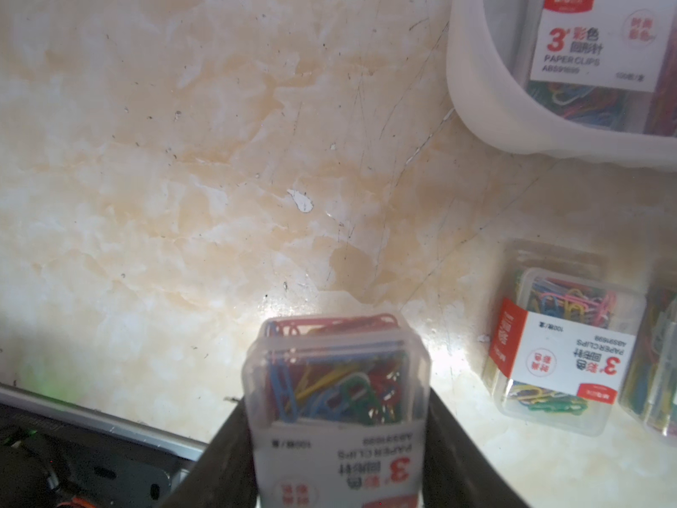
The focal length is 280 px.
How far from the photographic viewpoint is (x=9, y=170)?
0.18 meters

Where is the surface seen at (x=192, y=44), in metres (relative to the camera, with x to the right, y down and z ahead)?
(-0.083, -0.110, 0.159)

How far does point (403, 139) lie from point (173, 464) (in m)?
0.23

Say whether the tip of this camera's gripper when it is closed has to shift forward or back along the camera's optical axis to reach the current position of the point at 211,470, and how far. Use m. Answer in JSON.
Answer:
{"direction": "back", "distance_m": 0.033}

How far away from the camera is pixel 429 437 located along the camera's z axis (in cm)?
8.0

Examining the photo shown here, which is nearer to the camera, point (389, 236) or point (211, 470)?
point (211, 470)

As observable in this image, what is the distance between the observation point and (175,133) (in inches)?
6.50

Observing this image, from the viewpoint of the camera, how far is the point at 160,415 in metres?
0.19

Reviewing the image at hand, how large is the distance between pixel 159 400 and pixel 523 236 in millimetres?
241

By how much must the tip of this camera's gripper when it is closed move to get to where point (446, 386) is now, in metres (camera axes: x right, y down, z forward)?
(0.063, 0.023, 0.072)

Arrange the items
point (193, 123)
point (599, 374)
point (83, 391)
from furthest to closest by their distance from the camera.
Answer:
point (83, 391) → point (193, 123) → point (599, 374)

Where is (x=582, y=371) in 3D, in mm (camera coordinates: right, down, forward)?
(116, 52, 137)

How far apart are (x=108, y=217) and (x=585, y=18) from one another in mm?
261

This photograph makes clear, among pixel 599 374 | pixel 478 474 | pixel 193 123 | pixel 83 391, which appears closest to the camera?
pixel 478 474

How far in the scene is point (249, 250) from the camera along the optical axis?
169 millimetres

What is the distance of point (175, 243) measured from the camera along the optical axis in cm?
17.3

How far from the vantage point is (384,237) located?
16.1cm

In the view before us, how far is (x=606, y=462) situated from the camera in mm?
165

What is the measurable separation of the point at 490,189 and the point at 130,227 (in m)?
0.21

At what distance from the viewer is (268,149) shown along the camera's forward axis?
161 millimetres

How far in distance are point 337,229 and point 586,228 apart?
13.2 cm

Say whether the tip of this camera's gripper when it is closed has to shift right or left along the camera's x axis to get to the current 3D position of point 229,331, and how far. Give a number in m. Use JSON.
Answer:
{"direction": "left", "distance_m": 0.067}

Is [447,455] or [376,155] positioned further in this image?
[376,155]

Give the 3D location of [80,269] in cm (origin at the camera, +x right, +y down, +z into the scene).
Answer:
(-16.6, 0.9, 18.1)

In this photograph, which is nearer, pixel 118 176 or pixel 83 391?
pixel 118 176

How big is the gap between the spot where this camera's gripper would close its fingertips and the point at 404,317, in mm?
81

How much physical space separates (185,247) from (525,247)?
0.643 ft
